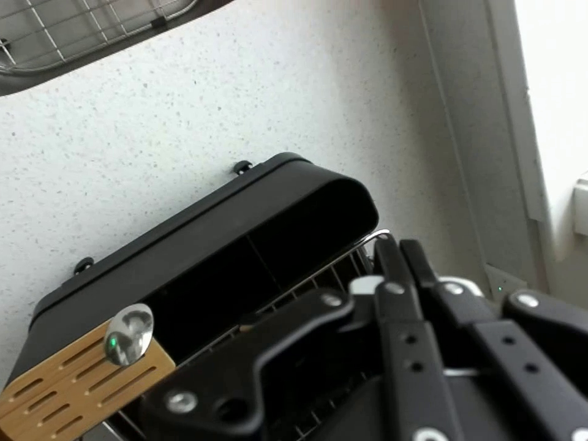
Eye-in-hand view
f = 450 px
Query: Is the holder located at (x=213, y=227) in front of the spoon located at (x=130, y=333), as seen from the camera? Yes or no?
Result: no
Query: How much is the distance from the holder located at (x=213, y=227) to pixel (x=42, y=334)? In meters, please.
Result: 0.150 m
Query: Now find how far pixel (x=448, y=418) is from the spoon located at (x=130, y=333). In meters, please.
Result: 0.259 m
